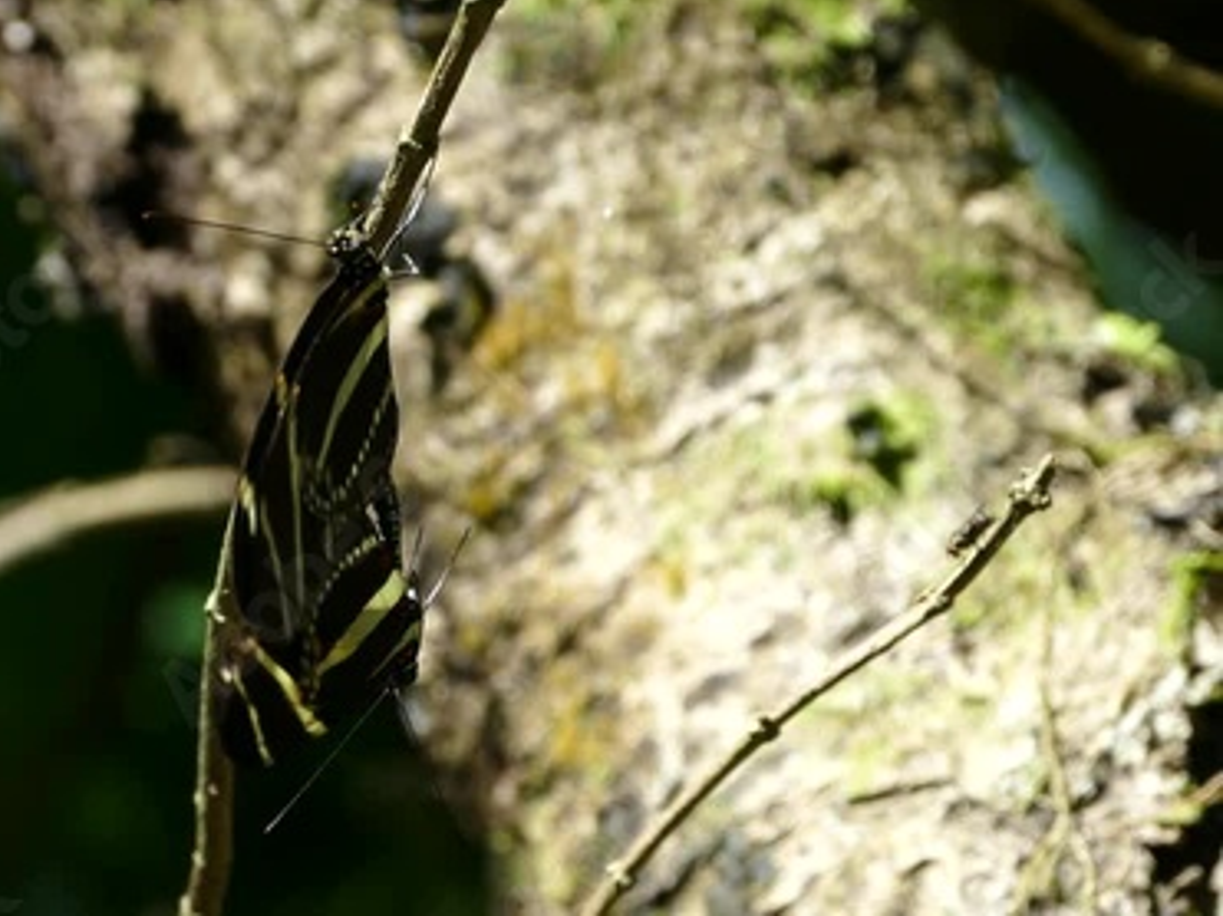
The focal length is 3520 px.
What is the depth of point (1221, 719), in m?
0.507
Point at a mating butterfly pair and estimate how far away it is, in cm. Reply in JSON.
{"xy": [318, 535], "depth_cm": 41.6}
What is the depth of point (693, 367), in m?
0.606
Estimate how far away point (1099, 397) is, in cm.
58.7
